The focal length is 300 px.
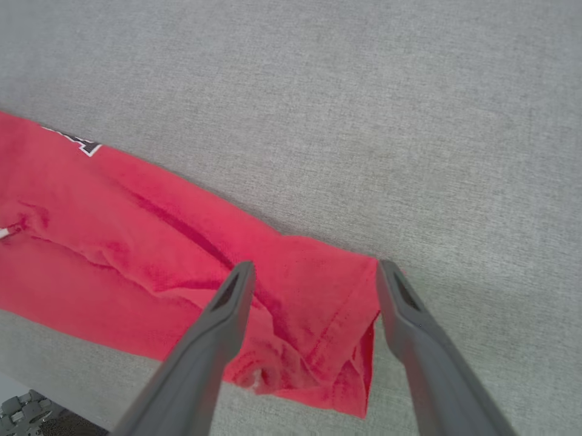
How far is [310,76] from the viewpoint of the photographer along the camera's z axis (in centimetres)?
22.5

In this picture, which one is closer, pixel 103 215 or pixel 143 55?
pixel 103 215

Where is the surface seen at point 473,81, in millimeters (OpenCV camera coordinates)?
(128, -96, 203)

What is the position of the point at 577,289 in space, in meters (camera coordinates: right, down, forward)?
(0.166, 0.042, 0.162)

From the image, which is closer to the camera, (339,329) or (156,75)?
(339,329)

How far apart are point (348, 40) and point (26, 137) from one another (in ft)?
0.846

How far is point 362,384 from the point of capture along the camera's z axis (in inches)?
6.28

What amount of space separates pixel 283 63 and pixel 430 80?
0.362ft

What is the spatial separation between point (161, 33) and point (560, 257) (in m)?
0.346

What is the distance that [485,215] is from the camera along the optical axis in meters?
0.179

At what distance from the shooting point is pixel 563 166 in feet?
0.586

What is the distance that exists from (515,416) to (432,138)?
0.171 m

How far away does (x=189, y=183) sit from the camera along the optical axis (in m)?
0.203

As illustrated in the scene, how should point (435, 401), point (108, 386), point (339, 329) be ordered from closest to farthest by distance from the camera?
point (435, 401)
point (339, 329)
point (108, 386)

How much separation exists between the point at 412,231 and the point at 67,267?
0.232 meters

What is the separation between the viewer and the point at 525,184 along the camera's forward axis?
0.590ft

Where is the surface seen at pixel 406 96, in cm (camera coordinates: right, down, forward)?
(8.1, -8.6, 20.7)

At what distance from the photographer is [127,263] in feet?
0.638

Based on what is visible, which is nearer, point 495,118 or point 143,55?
point 495,118

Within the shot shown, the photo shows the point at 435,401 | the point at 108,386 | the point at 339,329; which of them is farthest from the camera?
the point at 108,386

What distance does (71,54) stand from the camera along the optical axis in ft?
0.933

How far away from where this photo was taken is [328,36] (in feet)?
0.767

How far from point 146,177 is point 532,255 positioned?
24.9 cm
